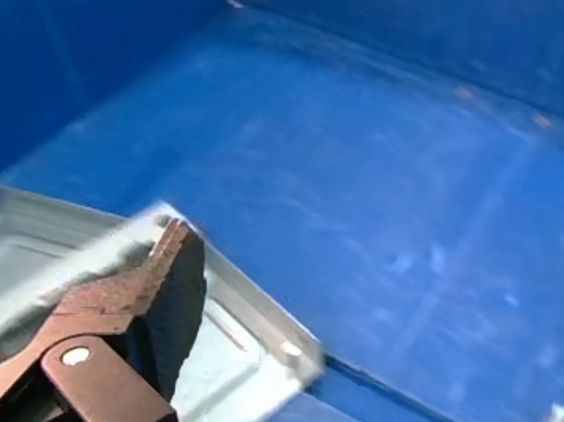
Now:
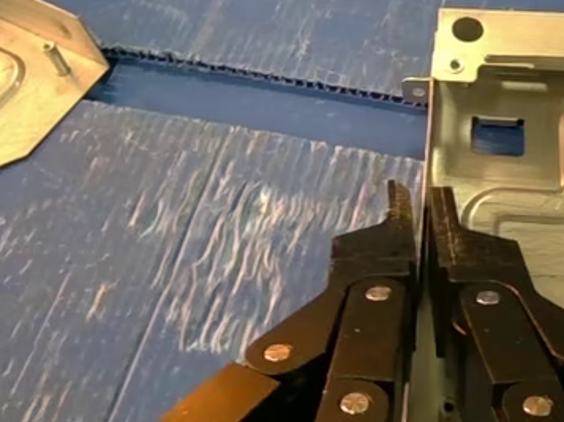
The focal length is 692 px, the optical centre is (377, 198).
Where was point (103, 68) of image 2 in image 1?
[320, 370]
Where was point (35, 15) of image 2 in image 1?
[285, 322]
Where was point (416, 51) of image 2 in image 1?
[533, 419]
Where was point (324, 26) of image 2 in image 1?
[474, 380]
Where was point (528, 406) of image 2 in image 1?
out of view
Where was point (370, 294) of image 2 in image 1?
out of view
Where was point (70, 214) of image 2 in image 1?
out of view
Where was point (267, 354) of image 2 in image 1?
out of view
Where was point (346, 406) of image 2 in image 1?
out of view
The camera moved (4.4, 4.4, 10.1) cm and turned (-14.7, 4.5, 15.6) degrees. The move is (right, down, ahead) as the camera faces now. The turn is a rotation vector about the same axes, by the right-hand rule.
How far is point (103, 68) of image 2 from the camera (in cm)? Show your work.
Match in image 1: (320, 370)
Lens distortion: small
Without the rotation = (320, 370) rotated by (14.7, -4.5, -15.6) degrees = (292, 208)
Shift in x = 292 - 103 = 189 px
Pixels from centre = 292 - 377 = -85 px
Depth = (focal length · move right - pixels from centre · move ahead) / shift = (692 · 4.4 - (-85) · 10.1) / 189 = (3044.8 - (-858.5)) / 189 = 3903.3 / 189 = 20.7 cm
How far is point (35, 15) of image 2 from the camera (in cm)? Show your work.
Match in image 1: (285, 322)
Lens distortion: small
Without the rotation = (285, 322) rotated by (14.7, -4.5, -15.6) degrees = (244, 173)
Shift in x = 244 - 35 = 209 px
Pixels from centre = 244 - 377 = -133 px
Depth = (focal length · move right - pixels from centre · move ahead) / shift = (692 · 4.4 - (-133) · 10.1) / 209 = (3044.8 - (-1343.3)) / 209 = 4388.1 / 209 = 21.0 cm
